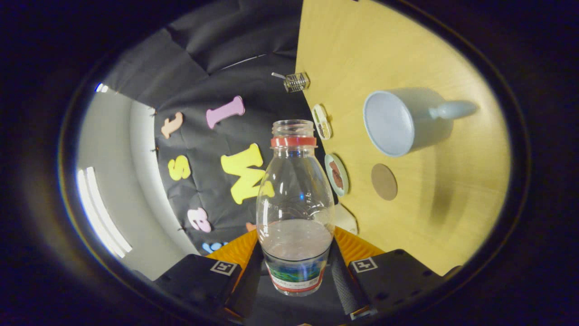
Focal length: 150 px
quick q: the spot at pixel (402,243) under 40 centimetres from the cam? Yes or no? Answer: Yes
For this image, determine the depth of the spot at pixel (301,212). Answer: 8.9 centimetres
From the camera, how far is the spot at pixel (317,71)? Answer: 40.3 centimetres
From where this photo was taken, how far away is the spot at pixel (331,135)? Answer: 57.3 centimetres
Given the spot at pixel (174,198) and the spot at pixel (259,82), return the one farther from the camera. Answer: The spot at pixel (174,198)
